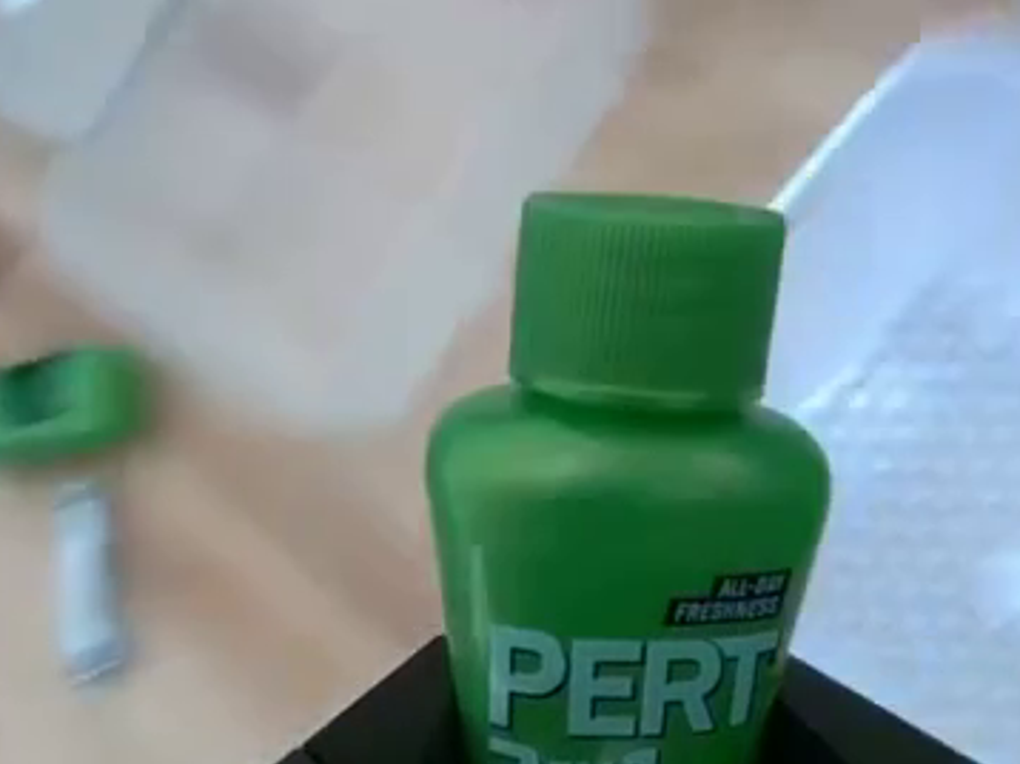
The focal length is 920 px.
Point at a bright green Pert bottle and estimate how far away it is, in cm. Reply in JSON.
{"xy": [605, 540], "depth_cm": 7.4}
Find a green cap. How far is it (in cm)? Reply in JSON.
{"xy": [648, 283], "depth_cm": 7.4}
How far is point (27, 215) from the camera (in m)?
0.381
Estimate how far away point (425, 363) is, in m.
0.315
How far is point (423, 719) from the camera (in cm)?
8.1
